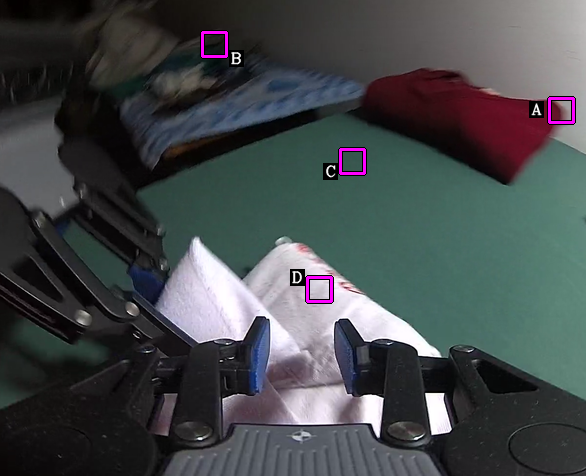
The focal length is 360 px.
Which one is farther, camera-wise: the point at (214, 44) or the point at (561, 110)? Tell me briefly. I think the point at (214, 44).
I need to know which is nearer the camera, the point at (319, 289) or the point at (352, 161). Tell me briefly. Looks like the point at (319, 289).
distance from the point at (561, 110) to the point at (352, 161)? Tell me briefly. About 35.7cm.
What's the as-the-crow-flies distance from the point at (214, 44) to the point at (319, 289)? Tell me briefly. It's about 100.3cm.
